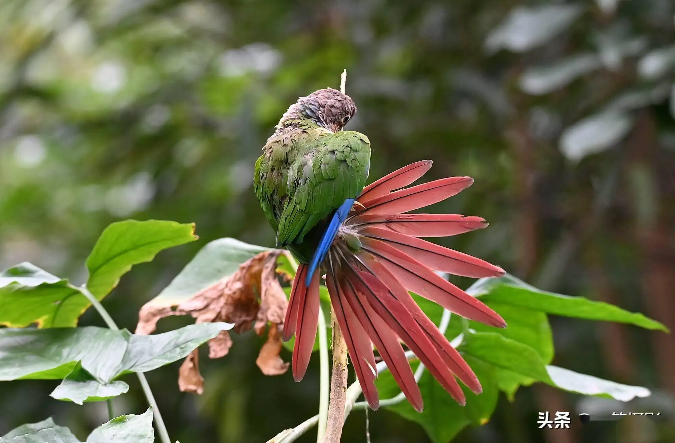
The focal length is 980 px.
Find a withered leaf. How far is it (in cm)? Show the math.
Position in the image: (234, 308)
Endpoints: (135, 332), (284, 293)
Span in pixels = √((284 − 135)² + (332 − 293)²) = 154 px
True span ≈ 8.8 cm
Depth = focal length × true span / span in pixels = 980 × 8.8 / 154 = 56.0 cm
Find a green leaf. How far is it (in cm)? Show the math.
Position in the image: (568, 306)
Endpoints: (483, 296), (667, 329)
Span in pixels = √((667 − 483)² + (329 − 296)²) = 187 px
True span ≈ 10.8 cm
Depth = focal length × true span / span in pixels = 980 × 10.8 / 187 = 56.6 cm
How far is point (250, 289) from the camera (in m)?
0.560
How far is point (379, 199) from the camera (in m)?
0.476
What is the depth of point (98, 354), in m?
0.503
